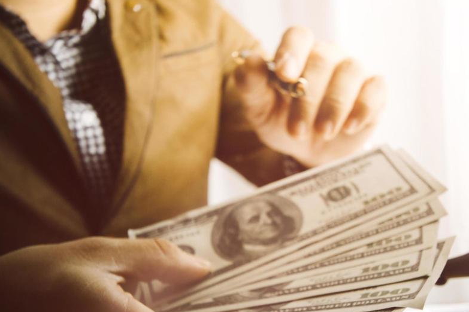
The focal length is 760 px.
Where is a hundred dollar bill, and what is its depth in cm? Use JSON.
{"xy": [290, 213], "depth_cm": 36.1}
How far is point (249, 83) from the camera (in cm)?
42.7
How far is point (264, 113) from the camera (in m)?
0.451
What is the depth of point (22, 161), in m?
0.500
